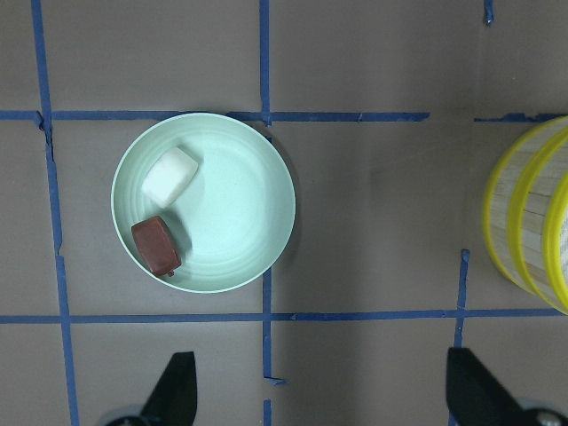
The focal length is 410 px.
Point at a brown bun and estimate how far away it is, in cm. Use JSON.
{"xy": [156, 245], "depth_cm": 45.5}
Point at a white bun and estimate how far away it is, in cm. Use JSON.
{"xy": [171, 176], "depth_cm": 45.3}
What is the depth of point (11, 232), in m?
0.481
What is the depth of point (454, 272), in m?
0.515
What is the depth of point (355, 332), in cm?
53.0
